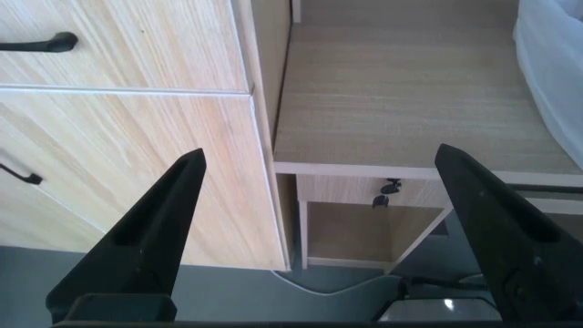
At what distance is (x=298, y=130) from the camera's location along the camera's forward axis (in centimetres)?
41.8

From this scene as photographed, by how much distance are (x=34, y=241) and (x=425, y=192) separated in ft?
3.780

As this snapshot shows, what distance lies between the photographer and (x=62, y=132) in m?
0.394

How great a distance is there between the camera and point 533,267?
7.8 cm

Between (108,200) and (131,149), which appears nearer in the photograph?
(131,149)

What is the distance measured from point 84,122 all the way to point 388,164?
38.4 centimetres

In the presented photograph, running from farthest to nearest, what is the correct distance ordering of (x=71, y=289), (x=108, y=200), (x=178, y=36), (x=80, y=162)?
(x=108, y=200), (x=80, y=162), (x=178, y=36), (x=71, y=289)

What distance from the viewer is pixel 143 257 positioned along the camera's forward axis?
0.079 metres

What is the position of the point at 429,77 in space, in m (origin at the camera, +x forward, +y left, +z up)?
(0.469, -0.217, 0.144)

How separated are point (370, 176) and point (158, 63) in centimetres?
27.8

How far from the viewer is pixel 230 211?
1.844 feet

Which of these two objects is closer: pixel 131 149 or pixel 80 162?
pixel 131 149

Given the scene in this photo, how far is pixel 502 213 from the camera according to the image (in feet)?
0.297

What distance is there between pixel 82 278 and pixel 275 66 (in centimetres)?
38.4

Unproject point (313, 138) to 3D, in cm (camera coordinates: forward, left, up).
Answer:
(41.0, -3.2, 4.2)

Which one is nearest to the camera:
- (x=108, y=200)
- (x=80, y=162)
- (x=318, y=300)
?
(x=80, y=162)

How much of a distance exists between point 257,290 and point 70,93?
31.44 inches

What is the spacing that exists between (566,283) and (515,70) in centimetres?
53.3

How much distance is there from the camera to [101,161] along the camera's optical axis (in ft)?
1.468

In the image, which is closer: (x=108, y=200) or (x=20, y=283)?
(x=108, y=200)

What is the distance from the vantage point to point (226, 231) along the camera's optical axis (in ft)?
2.142

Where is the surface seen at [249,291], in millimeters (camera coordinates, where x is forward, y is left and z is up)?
(961, 132, -386)

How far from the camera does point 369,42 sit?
1.712ft
